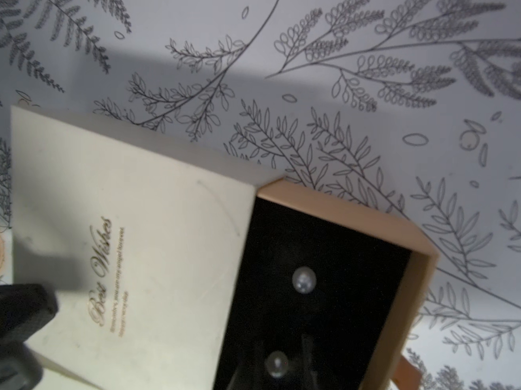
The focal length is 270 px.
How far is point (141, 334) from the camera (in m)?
0.095
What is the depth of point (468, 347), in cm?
10.1
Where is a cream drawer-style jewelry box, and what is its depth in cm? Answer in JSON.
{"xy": [166, 234], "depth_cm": 8.5}
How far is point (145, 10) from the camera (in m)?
0.110
